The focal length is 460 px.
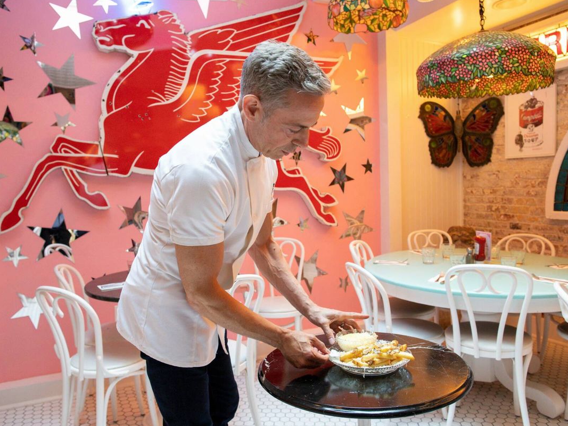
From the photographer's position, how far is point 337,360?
4.22ft

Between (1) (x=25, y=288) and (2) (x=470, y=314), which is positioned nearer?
(2) (x=470, y=314)

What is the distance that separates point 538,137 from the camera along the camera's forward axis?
413 centimetres

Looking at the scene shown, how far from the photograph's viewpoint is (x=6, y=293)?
3.05 m

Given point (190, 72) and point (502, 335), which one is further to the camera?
point (190, 72)

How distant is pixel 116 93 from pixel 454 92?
7.63 ft

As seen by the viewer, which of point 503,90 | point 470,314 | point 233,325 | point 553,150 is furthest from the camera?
point 553,150

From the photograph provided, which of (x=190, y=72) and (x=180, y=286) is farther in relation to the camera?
(x=190, y=72)

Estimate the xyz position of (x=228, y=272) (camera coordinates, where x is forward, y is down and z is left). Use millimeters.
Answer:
(1406, 183, 171)

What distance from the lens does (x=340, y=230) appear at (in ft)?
13.9

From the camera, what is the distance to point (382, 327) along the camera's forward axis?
2984 millimetres

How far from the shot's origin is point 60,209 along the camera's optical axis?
3163 millimetres

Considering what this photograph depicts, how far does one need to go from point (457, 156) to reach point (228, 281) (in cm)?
416

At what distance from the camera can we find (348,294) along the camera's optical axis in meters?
4.29

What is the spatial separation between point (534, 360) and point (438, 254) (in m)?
0.98

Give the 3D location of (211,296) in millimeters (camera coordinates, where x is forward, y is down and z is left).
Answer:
(1218, 220, 193)

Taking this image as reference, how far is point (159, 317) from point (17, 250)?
2250 millimetres

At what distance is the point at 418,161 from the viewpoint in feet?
15.4

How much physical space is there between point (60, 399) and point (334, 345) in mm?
2510

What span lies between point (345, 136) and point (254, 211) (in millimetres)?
2962

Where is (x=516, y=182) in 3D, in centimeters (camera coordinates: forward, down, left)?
(438, -28, -220)

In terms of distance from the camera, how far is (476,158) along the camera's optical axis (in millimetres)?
4747

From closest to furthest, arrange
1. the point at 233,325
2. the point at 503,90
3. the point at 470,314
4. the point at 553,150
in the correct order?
the point at 233,325 → the point at 470,314 → the point at 503,90 → the point at 553,150
